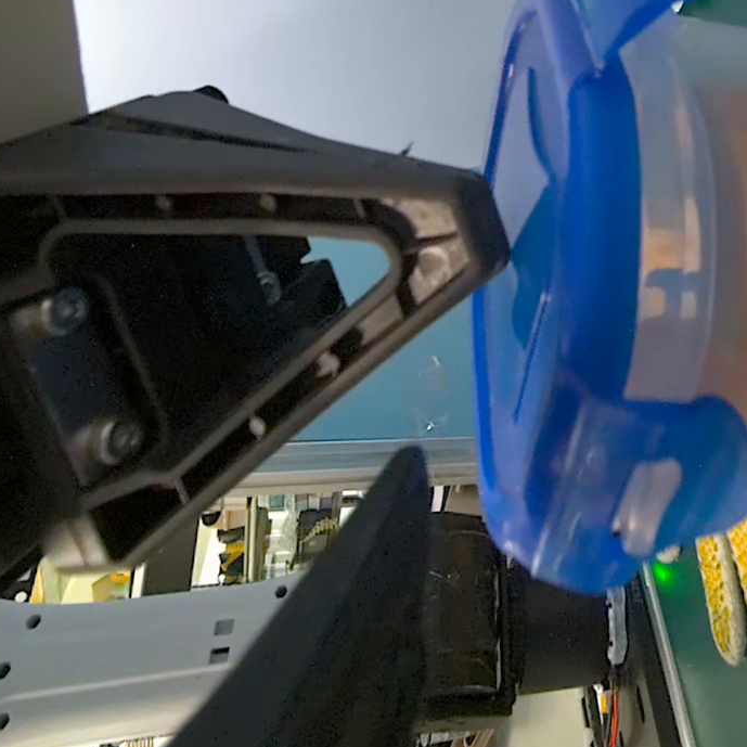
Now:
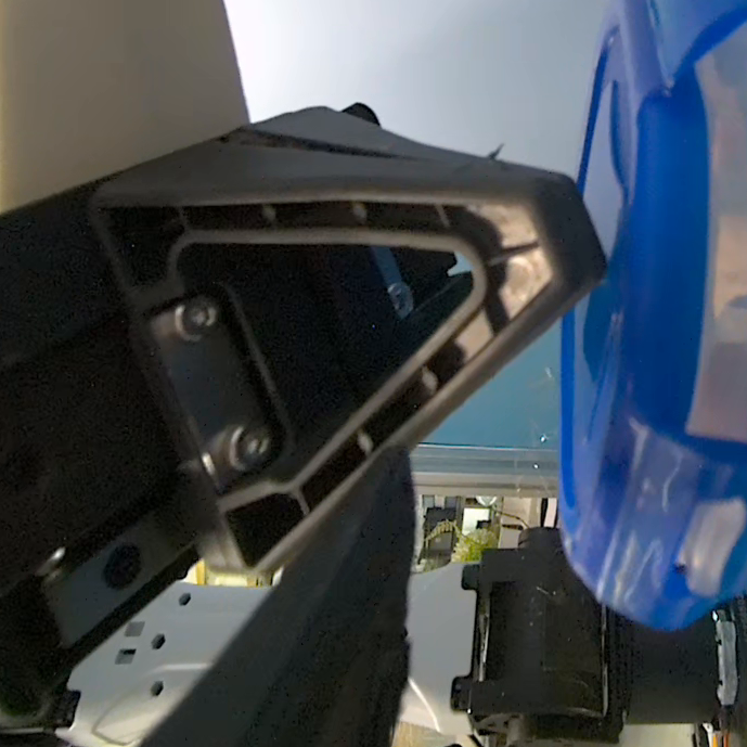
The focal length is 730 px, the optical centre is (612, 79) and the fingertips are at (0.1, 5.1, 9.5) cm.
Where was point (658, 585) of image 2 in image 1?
[592, 551]
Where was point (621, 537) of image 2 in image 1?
[560, 505]
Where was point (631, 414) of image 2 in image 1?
[569, 384]
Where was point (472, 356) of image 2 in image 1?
[373, 339]
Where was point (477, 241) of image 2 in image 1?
[394, 231]
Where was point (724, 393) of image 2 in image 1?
[657, 358]
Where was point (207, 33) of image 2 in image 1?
[50, 9]
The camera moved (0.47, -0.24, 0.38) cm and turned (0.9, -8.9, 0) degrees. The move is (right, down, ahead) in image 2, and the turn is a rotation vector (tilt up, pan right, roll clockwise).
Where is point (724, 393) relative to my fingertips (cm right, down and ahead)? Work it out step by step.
In image 1: (657, 358)
Lens distortion: small, but non-square pixels can throw off triangulation
Estimated depth ~ 8.8 cm
Right of the camera ~ 1.4 cm
Down from the camera ~ 3.6 cm
From the fingertips = (right, down, depth) - fingertips = (1.4, 3.6, 8.8) - (0.1, 5.1, 9.5) = (1.3, -1.5, -0.7) cm
Between the fingers? maybe
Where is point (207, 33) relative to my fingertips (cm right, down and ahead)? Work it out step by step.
In image 1: (50, 9)
Lens distortion: small
Corrected for the turn = (50, 9) rotated by (-0.9, 8.9, 0) degrees = (213, 27)
Disparity in x = 213 - 207 = 6 px, too small to triangulate
Estimated depth ~ 14.1 cm
Right of the camera = (x - centre x) * depth / focal length = (207 - 612) * 14.1 / 730 = -7.8 cm
Down from the camera = (y - centre y) * depth / focal length = (33 - 79) * 14.1 / 730 = -0.9 cm
From the fingertips = (right, down, depth) - fingertips = (-7.8, -0.9, 14.1) - (0.1, 5.1, 9.5) = (-7.9, -6.0, 4.6) cm
Between the fingers? no
